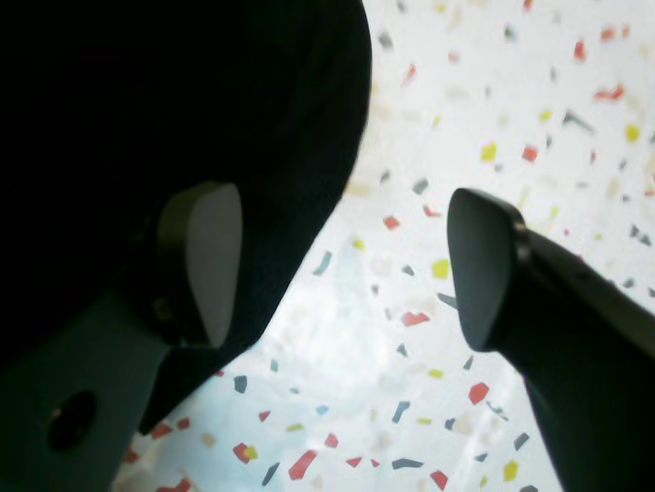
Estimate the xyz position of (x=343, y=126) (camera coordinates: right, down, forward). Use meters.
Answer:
(0.008, -0.061, 0.193)

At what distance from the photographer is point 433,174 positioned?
20.6 centimetres

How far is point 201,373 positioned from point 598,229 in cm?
24.4

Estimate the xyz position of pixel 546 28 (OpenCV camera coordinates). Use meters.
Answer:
(0.122, -0.121, 0.204)

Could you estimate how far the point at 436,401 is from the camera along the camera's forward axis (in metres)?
0.221

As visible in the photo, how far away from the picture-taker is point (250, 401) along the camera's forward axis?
0.206 meters

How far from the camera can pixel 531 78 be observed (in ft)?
0.676

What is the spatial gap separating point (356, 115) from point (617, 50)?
0.161 metres

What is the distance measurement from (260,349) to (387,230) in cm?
9.5

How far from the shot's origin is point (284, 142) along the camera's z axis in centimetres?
17.3

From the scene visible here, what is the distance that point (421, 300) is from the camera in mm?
213

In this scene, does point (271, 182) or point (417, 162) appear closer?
point (271, 182)

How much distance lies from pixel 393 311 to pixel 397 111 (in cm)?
11.0

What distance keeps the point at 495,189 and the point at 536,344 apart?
0.159 m

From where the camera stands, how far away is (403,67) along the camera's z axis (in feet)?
0.647

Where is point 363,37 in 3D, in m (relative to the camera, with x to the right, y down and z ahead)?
(0.018, -0.105, 0.189)

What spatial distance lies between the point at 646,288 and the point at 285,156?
0.240 metres

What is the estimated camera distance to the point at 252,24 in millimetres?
180

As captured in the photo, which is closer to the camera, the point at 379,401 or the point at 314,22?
the point at 314,22

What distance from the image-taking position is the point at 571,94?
21.0cm

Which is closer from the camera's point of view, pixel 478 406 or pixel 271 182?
pixel 271 182
